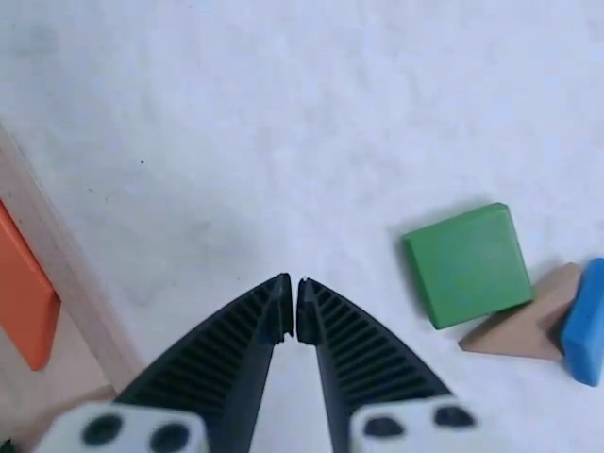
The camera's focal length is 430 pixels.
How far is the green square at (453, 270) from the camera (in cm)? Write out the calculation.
Actual span ≈ 3.7 cm
Endpoints: (416, 283), (519, 249)
Apparent span = √((519 − 416)² + (283 − 249)²) = 108 px
Distance = focal length × actual span ÷ apparent span = 430 × 3.7 ÷ 108 = 14.7 cm
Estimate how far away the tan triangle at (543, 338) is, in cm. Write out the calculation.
Actual span ≈ 2.5 cm
Endpoints: (520, 306), (559, 359)
Apparent span = √((559 − 520)² + (359 − 306)²) = 66 px
Distance = focal length × actual span ÷ apparent span = 430 × 2.5 ÷ 66 = 16.3 cm
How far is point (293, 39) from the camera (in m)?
0.150
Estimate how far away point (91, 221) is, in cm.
16.8
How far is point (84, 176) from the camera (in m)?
0.164
